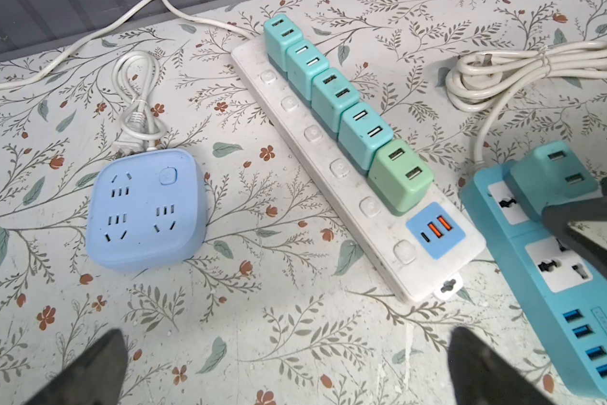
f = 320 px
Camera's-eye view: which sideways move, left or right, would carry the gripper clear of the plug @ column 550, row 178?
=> left
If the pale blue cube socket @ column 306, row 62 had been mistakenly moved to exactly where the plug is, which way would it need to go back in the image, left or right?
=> left
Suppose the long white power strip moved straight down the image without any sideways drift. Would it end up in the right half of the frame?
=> yes
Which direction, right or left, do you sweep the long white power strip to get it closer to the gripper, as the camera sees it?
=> left
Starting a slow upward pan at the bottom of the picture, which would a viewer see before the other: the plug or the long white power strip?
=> the long white power strip
